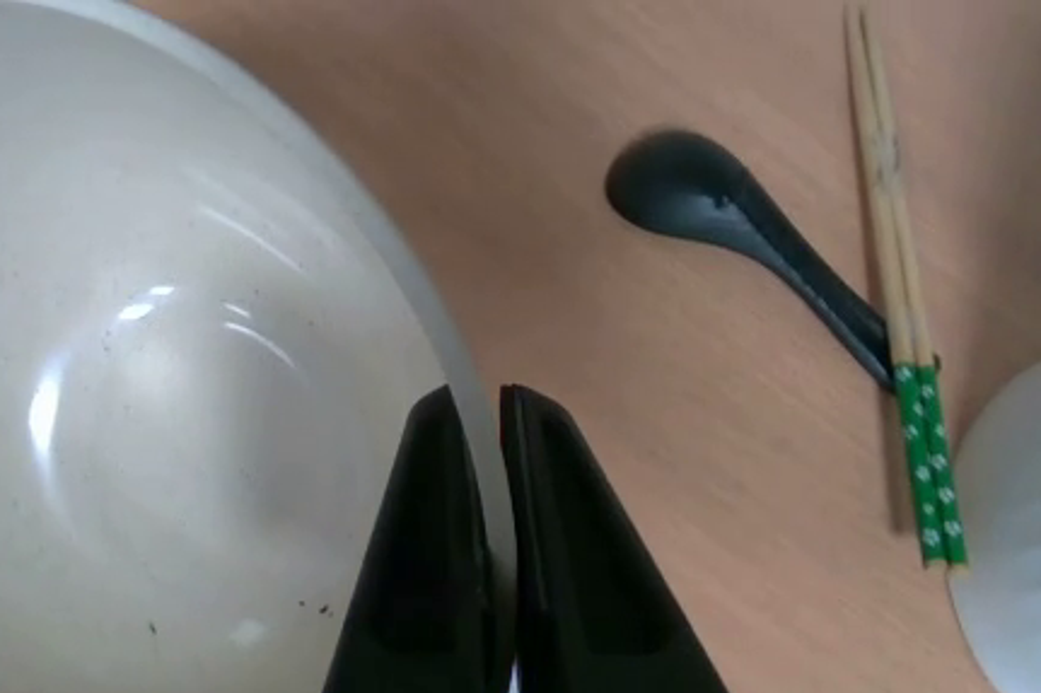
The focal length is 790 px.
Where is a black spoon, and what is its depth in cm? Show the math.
Position in the image: (682, 189)
Edges: (624, 150), (883, 319)
Span in pixels = √((883 - 624)² + (319 - 150)²) = 309 px
Actual span ≈ 11.2 cm
Depth = focal length · actual span / span in pixels = 790 · 11.2 / 309 = 28.6 cm
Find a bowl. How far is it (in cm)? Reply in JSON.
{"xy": [59, 341], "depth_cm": 16.0}
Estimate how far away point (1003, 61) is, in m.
0.319
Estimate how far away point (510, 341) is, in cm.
28.8
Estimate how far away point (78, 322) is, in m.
0.159
